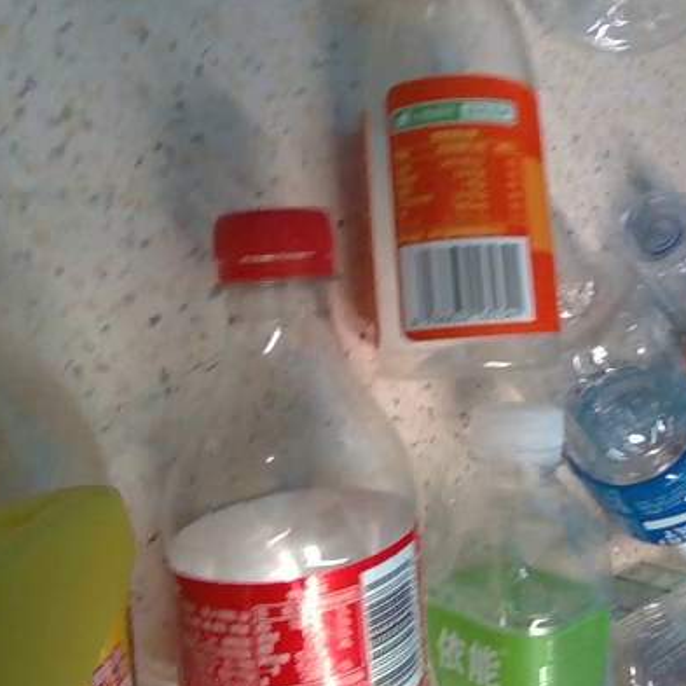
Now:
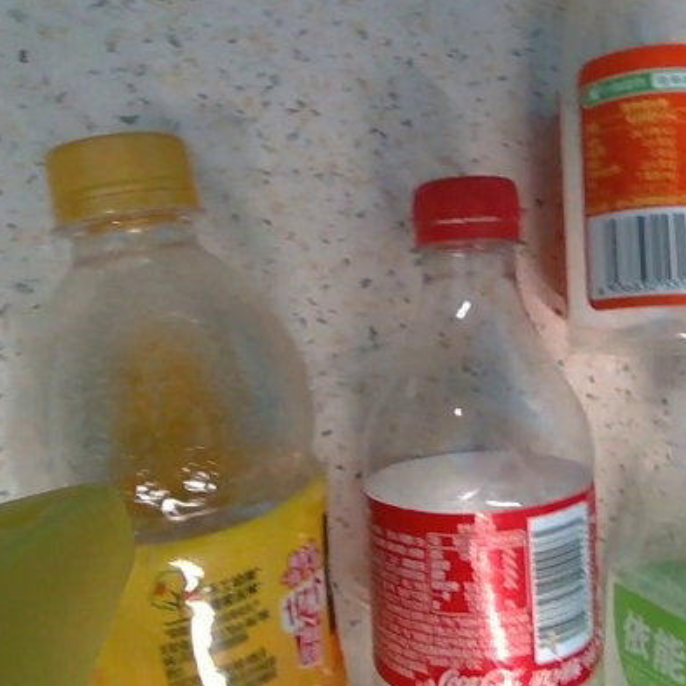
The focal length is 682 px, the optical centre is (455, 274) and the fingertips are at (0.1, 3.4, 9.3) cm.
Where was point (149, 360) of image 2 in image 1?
out of view
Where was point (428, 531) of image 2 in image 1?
[253, 604]
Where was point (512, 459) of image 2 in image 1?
[334, 505]
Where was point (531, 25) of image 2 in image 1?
[330, 35]
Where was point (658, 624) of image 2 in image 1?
[473, 637]
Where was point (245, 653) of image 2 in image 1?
out of view
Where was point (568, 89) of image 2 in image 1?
[374, 110]
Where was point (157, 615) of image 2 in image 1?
out of view
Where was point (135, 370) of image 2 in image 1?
out of view
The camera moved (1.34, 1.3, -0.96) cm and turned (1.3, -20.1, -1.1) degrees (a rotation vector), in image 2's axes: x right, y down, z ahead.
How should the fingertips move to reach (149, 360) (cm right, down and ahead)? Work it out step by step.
In image 1: out of view, so can't triangulate
Estimated depth ≈ 13.0 cm
Right of the camera = (x − centre x) × depth / focal length = (149 − 455) × 13.0 / 682 = -5.8 cm
Down from the camera = (y − centre y) × depth / focal length = (360 − 274) × 13.0 / 682 = 1.6 cm
From the fingertips = (right, down, depth) − fingertips = (-5.8, 1.6, 13.0) − (0.1, 3.4, 9.3) = (-5.9, -1.8, 3.7) cm
Would the fingertips close on that exact spot? no
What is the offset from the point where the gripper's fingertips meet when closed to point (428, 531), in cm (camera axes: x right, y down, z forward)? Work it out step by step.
In image 1: (253, 604)
Lens distortion: small
With the camera's turn undone = (253, 604) rotated by (-1.3, 20.1, 1.1) degrees = (491, 608)
Parallax in y = 608 − 531 = 77 px
Pixels from centre = 608 − 274 = 334 px
Depth = (focal length × move down − pixels from centre × move ahead) / parallax = (682 × 1.3 − 334 × (-0.96)) / 77 = (886.6 − (-320.64)) / 77 = 1207.24 / 77 = 15.7 cm
Right of the camera = (x − centre x) × depth / focal length = (428 − 455) × 15.7 / 682 = -0.6 cm
Down from the camera = (y − centre y) × depth / focal length = (531 − 274) × 15.7 / 682 = 5.9 cm
From the fingertips = (right, down, depth) − fingertips = (-0.6, 5.9, 15.7) − (0.1, 3.4, 9.3) = (-0.7, 2.5, 6.4) cm
Would the fingertips close on that exact spot? no
